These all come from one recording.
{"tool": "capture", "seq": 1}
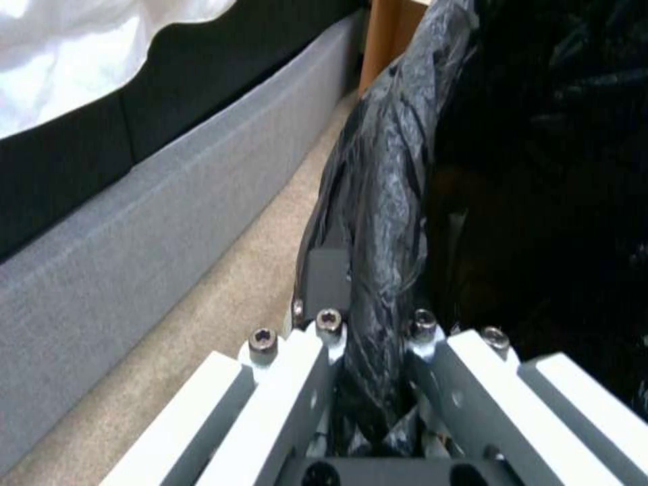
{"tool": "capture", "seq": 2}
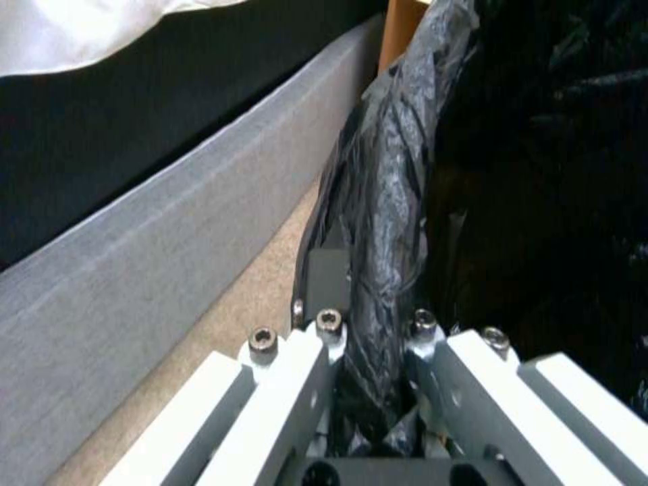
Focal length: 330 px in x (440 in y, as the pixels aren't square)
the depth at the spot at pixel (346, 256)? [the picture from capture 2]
117 millimetres.
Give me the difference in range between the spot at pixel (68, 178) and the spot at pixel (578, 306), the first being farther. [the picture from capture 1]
102 millimetres.
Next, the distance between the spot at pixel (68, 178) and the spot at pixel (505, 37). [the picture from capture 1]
398 millimetres.
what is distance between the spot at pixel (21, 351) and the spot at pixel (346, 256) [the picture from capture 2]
326 millimetres.
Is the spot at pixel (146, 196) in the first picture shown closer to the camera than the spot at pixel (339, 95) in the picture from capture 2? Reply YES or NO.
YES.
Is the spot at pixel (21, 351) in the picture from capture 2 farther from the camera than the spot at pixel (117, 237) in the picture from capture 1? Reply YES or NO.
NO.
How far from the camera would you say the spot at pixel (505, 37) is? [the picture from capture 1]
157 millimetres.
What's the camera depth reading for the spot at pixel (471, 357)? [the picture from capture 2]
82 millimetres.
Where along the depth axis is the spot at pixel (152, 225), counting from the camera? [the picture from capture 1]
429 millimetres.
